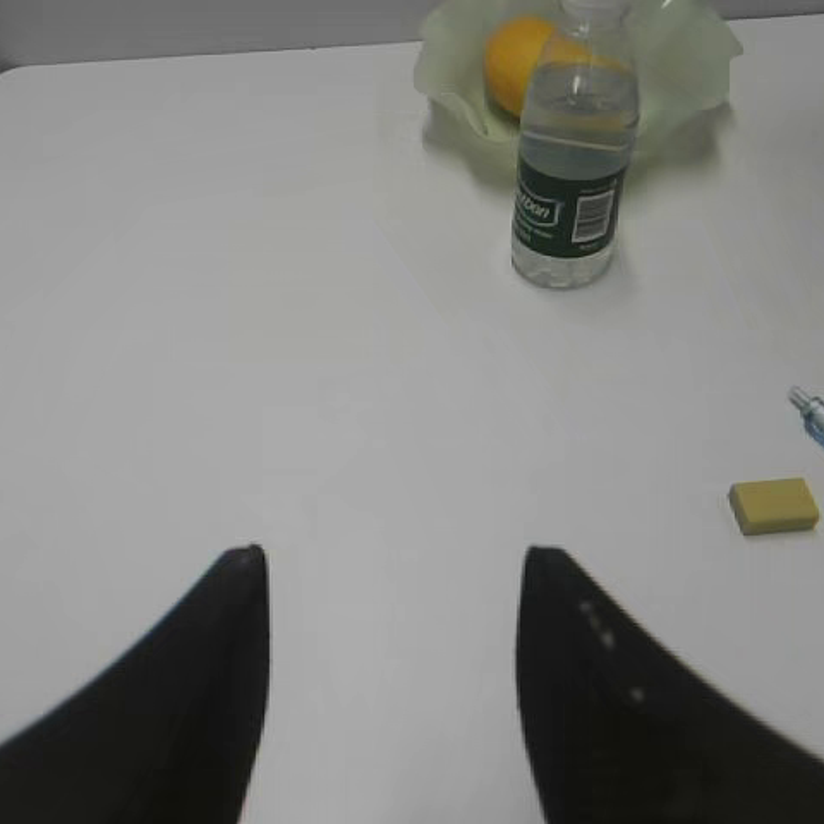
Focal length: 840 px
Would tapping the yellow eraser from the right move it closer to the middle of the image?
yes
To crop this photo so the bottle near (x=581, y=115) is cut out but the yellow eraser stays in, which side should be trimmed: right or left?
left
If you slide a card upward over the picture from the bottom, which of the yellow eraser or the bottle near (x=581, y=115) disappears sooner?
the yellow eraser
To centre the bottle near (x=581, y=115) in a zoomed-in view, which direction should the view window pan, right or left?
right
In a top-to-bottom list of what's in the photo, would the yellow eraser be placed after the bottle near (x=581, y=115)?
yes
